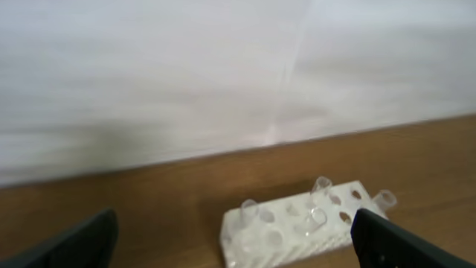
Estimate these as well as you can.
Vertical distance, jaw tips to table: 24.2 centimeters
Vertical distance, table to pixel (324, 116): 6.1 centimeters
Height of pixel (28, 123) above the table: 11.5 centimeters
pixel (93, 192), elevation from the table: 0.0 centimeters
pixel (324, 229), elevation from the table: 8.7 centimeters
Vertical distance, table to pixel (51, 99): 14.7 centimeters
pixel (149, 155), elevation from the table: 2.2 centimeters
